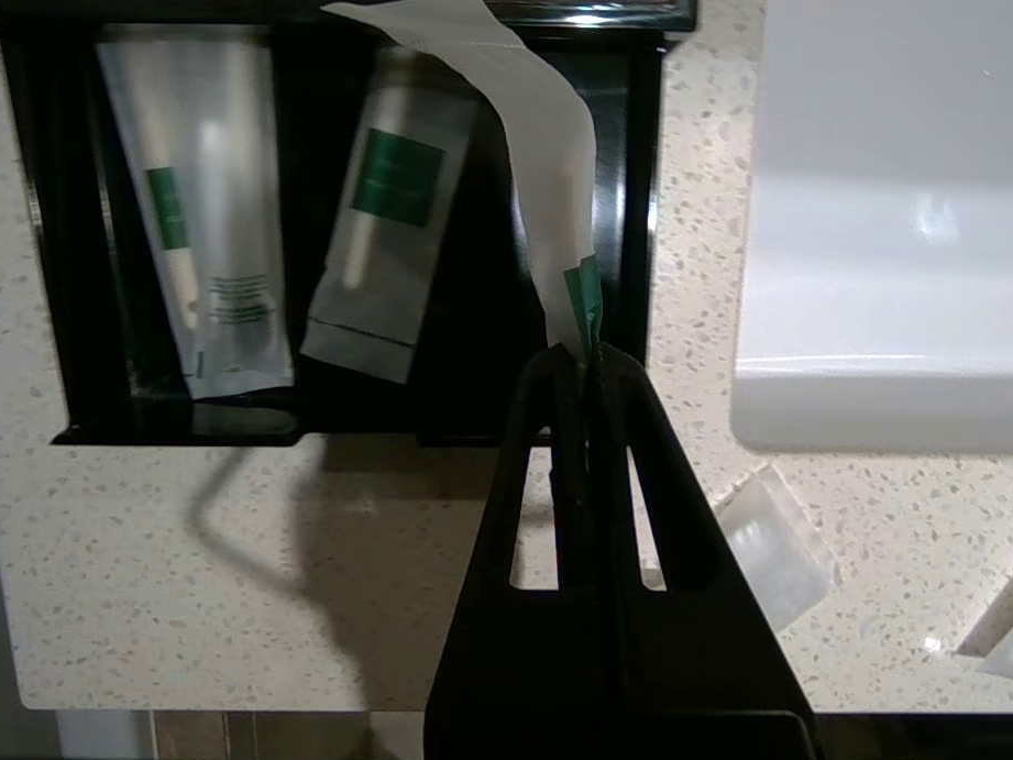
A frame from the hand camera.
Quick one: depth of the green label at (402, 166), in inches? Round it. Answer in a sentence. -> The distance between the lens and the green label at (402, 166) is 10 in.
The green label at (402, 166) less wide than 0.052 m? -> Yes
